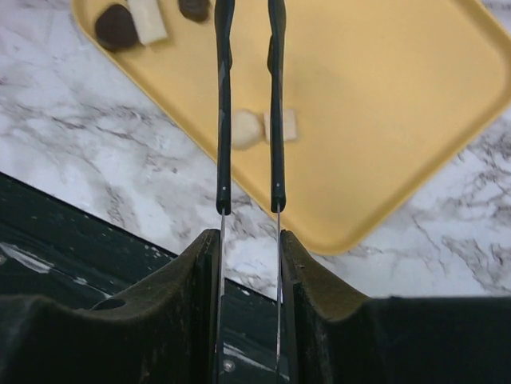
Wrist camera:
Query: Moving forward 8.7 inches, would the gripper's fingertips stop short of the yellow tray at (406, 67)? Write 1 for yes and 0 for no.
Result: 0
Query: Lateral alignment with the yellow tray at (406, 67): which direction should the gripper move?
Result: right
